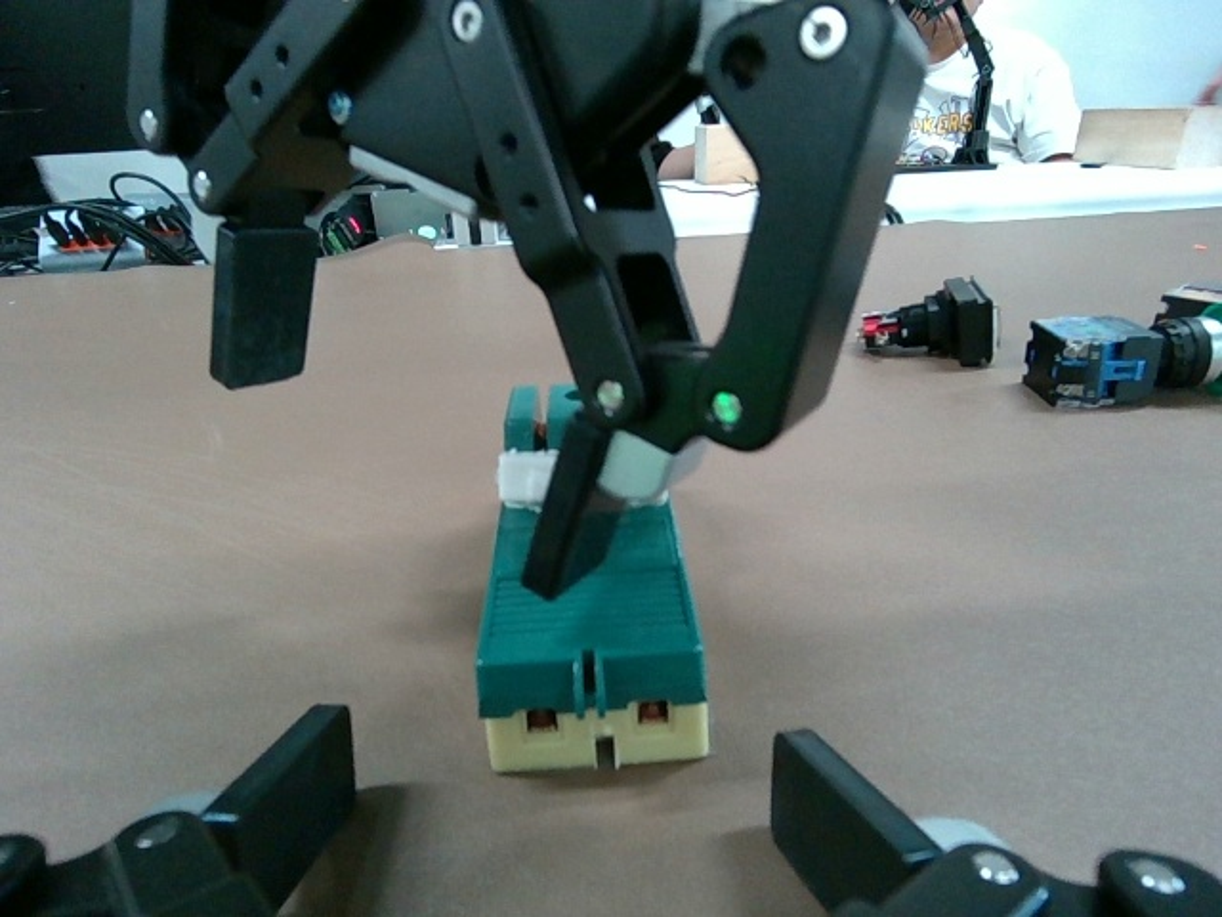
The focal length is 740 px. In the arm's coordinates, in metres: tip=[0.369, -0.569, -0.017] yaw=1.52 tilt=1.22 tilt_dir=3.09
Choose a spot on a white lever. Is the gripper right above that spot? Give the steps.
White lever: at (527, 478)
Spot straight below the gripper: (570, 746)
Gap right in the picture ≈ -0.006 m
Gap up in the picture ≈ 0.024 m
Picture right, in the arm's axes = (cos(yaw), sin(yaw)) = (cos(1.52), sin(1.52)) = (0.051, 0.999)
Picture up, in the arm's axes = (-sin(yaw), cos(yaw)) = (-0.999, 0.051)
Move = gap right × picture right + gap up × picture up = -0.006 × (0.051, 0.999) + 0.024 × (-0.999, 0.051) = (-0.024, -0.005) m
Target = tip + move = (0.369, -0.569) + (-0.024, -0.005) = (0.345, -0.574) m
Distance to move = √((-0.024)² + (-0.005)²) = 0.025 m
Lined up (within 0.02 m)? 0.025 ≥ 0.02, so no
